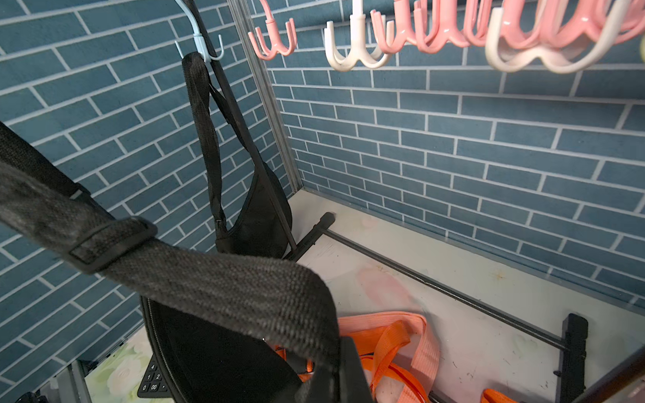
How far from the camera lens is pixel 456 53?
1.427 feet

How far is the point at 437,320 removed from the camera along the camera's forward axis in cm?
50.9

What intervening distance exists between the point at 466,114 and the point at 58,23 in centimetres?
74.9

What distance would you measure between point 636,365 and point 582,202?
0.878ft

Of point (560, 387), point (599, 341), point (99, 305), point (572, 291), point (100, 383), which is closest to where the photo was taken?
point (560, 387)

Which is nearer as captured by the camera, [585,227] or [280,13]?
[585,227]

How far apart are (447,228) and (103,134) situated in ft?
2.65

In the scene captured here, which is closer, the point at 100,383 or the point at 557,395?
the point at 557,395

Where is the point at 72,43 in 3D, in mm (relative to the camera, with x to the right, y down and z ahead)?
(-456, -270, 491)

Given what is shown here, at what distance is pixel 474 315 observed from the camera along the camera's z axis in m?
0.50

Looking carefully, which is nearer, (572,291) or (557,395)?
(557,395)

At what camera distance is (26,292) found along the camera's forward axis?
53.3cm

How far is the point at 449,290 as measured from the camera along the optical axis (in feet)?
1.75

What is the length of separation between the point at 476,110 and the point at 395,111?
0.16 m

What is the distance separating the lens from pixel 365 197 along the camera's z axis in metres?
0.79

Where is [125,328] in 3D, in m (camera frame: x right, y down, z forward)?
(-0.503, 0.304, 0.684)

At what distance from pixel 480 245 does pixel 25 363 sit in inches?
40.31

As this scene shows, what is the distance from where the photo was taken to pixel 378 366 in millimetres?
426

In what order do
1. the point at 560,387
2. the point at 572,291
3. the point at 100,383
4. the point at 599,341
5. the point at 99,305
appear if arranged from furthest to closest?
the point at 99,305 > the point at 100,383 > the point at 572,291 > the point at 599,341 > the point at 560,387

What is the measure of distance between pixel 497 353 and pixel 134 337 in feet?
2.56

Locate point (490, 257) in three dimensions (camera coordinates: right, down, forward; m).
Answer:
(0.393, 0.121, 0.591)

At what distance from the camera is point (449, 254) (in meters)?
0.62

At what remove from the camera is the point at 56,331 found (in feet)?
1.91
